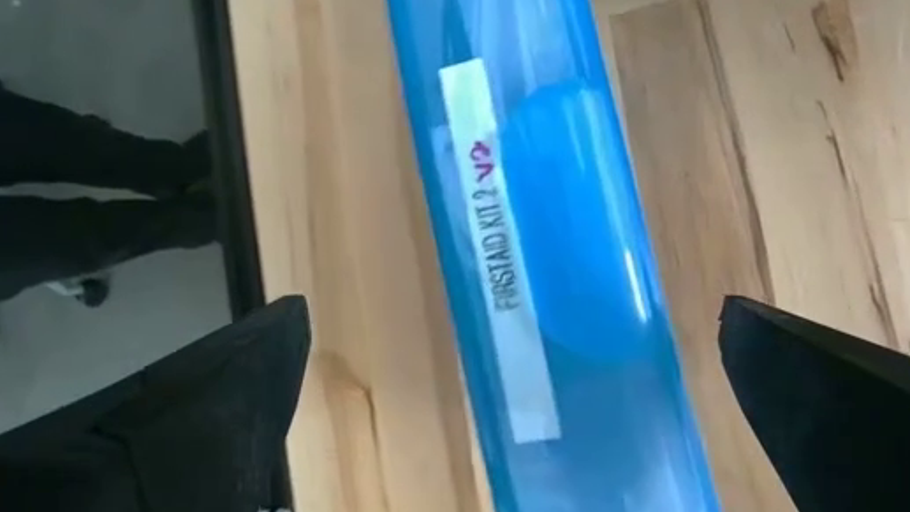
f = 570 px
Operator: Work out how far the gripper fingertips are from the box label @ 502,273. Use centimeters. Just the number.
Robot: 1
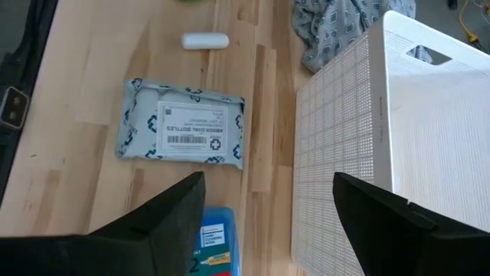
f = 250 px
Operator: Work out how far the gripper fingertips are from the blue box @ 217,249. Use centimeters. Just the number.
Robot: 27
